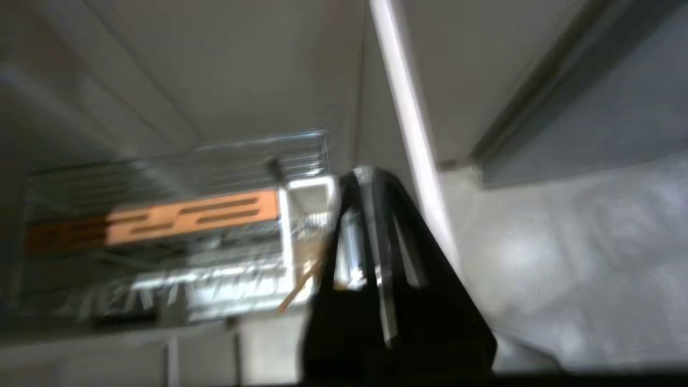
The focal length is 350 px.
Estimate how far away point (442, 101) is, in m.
0.72
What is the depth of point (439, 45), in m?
0.56
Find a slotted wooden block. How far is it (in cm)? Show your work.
Position in the image: (153, 222)
Endpoints: (26, 242), (276, 202)
Size in the image = √((276 − 26)² + (242 − 202)²) = 253 px
True size ≈ 37.2 cm
Distance = focal length × true size ÷ size in the image = 350 × 37.2 ÷ 253 = 51.5 cm
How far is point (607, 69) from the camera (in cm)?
56.0
